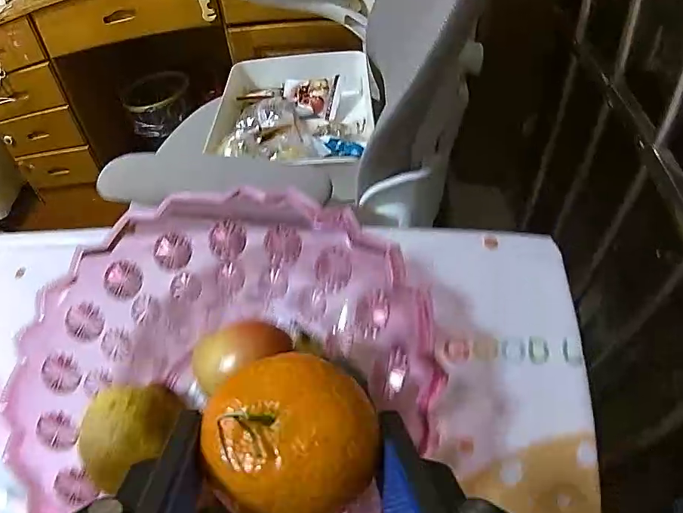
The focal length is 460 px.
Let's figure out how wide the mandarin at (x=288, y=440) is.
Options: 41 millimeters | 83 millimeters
41 millimeters
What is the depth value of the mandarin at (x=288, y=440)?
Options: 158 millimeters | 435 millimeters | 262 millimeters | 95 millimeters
95 millimeters
